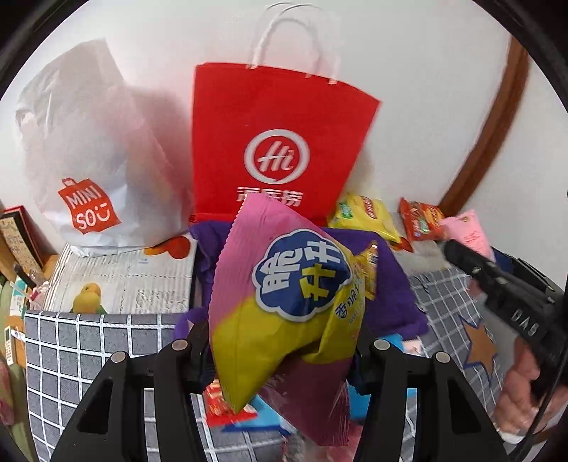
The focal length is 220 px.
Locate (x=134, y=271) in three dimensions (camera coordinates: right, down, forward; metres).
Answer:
(-0.221, 0.037, 0.277)

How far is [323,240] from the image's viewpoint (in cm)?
7.9

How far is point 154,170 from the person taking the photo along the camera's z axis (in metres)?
0.250

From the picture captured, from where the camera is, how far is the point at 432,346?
0.279 meters

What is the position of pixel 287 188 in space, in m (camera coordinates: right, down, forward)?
(0.010, -0.086, 0.314)

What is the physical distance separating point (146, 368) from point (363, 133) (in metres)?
0.319

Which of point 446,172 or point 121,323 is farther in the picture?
point 446,172

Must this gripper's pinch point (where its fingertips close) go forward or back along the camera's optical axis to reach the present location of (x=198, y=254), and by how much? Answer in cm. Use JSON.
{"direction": "forward", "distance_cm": 16.2}

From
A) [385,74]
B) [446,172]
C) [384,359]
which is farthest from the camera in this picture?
[446,172]

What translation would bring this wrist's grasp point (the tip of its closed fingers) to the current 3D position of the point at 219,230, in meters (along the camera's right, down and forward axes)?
(-0.096, -0.061, 0.208)

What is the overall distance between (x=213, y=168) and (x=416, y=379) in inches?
11.73

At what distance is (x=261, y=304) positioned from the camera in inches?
2.73

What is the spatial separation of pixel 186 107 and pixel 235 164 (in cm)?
13.9

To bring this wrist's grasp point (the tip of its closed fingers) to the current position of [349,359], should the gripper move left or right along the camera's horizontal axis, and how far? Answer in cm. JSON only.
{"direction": "right", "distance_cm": 2.8}

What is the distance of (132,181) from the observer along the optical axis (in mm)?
214

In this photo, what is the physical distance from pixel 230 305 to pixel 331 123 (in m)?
0.257

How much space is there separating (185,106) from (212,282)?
0.273 meters

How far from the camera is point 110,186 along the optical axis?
0.200 meters

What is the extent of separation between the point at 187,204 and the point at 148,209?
8.9cm

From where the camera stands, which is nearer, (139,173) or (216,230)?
(139,173)

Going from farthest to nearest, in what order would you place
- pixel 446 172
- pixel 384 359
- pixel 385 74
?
pixel 446 172, pixel 385 74, pixel 384 359

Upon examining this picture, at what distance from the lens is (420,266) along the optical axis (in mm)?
415

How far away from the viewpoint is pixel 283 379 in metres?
0.073

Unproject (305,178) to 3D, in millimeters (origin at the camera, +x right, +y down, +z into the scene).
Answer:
(36, -99, 303)

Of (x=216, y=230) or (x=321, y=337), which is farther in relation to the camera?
(x=216, y=230)

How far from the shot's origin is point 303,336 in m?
0.066

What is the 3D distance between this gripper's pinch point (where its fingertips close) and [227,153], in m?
0.212
